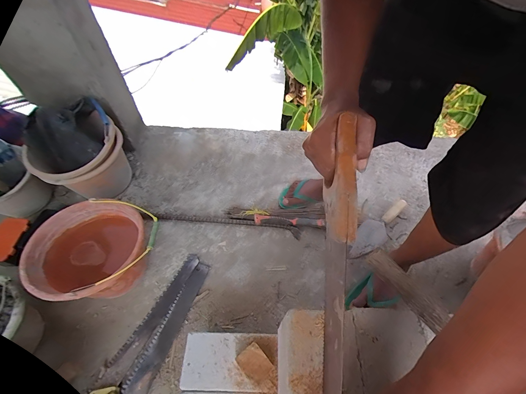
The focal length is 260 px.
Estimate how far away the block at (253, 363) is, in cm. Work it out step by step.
Opposite edges: (243, 349), (274, 388)
Real size ~ 9.6 cm
Size in the image = sqrt((274 - 243)**2 + (388 - 349)**2) = 50 px
Depth = focal length * real size / size in the image = 260 * 9.6 / 50 = 49.9 cm
